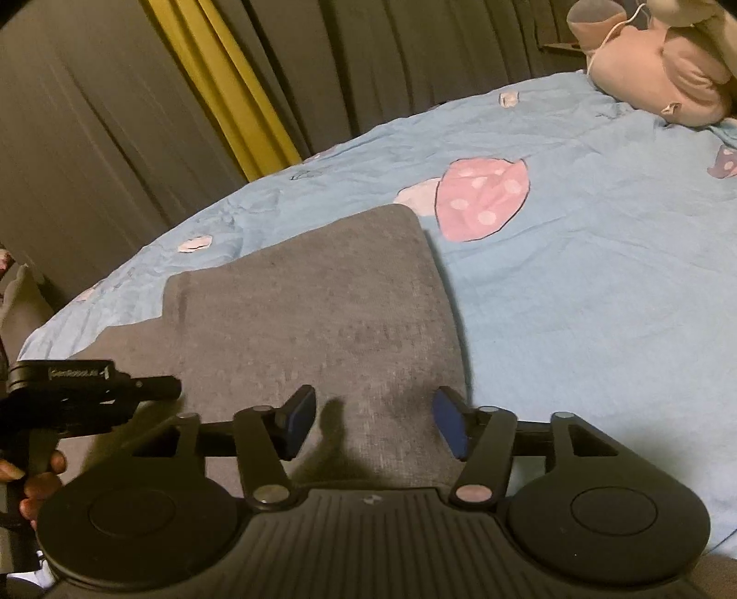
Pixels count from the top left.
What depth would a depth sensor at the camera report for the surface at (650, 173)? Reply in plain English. The surface at (650, 173) sits 23 cm from the camera.
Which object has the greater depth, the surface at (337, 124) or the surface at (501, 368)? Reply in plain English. Ranking the surface at (337, 124) and the surface at (501, 368) by depth, the farther comes out as the surface at (337, 124).
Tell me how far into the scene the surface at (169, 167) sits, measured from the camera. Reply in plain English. As far as I can tell, the surface at (169, 167) is 106 cm from the camera.
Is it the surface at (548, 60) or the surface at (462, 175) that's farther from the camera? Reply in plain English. From the camera's viewpoint, the farther of the surface at (548, 60) and the surface at (462, 175) is the surface at (548, 60).
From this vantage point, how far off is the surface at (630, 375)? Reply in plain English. The surface at (630, 375) is at a depth of 14 cm.
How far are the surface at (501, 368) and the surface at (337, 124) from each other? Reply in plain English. Straight-line distance, the surface at (501, 368) to the surface at (337, 124): 119 cm.
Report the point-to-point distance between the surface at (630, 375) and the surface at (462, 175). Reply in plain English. Straight-line distance, the surface at (630, 375) to the surface at (462, 175): 25 cm.
